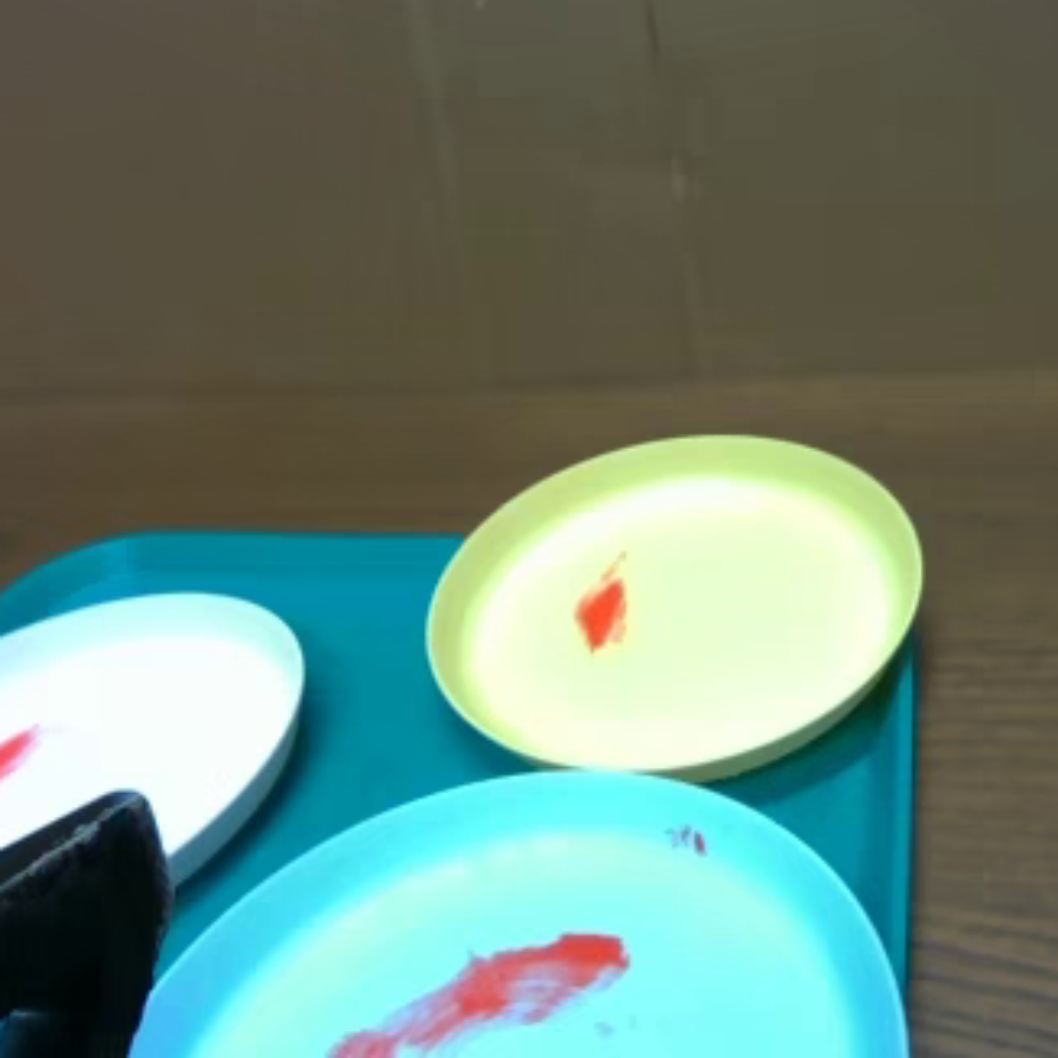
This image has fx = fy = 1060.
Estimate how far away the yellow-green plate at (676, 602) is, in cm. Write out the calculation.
Actual size ≈ 18.1 cm
Edges: (437, 592), (910, 618)
Size in pixels = sqrt((910 - 437)^2 + (618 - 592)^2) = 474 px
Depth = focal length * actual size / size in pixels = 1060 * 18.1 / 474 = 40.5 cm
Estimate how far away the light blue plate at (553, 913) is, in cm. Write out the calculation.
Actual size ≈ 16.9 cm
Edges: (225, 915), (864, 915)
Size in pixels = 864 - 225 = 639 px
Depth = focal length * actual size / size in pixels = 1060 * 16.9 / 639 = 28.0 cm
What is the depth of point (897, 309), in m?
0.619
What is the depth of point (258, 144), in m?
0.672
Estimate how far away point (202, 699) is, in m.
0.412
